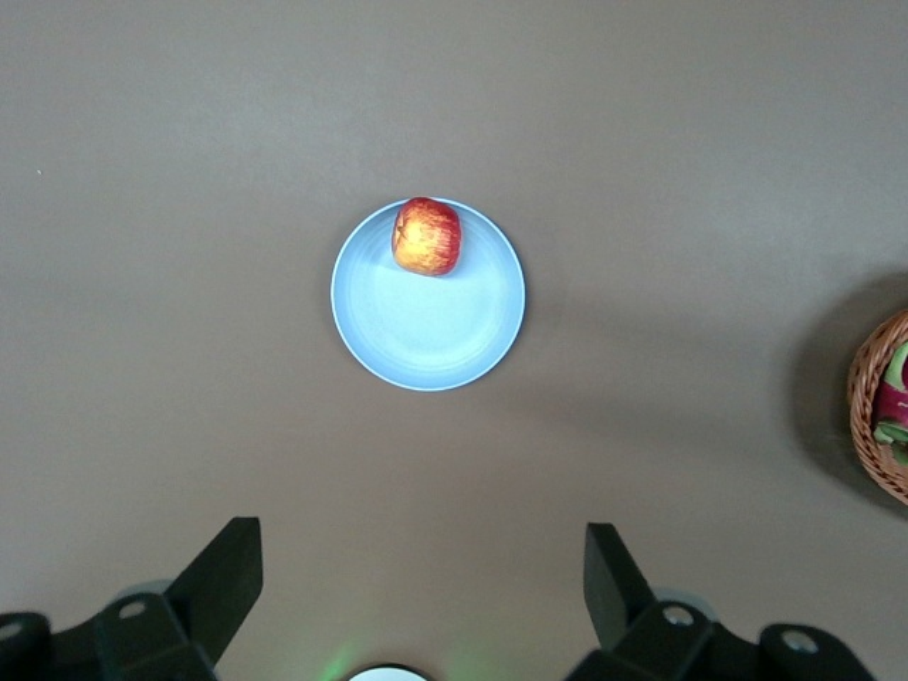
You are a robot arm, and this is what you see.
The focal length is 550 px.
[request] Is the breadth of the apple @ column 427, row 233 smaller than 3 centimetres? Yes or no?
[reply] No
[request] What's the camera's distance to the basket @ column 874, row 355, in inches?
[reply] Approx. 21.2 inches
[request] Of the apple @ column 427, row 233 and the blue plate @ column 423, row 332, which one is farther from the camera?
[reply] The blue plate
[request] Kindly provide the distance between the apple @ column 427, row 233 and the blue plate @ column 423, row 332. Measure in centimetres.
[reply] Approx. 12.3 centimetres
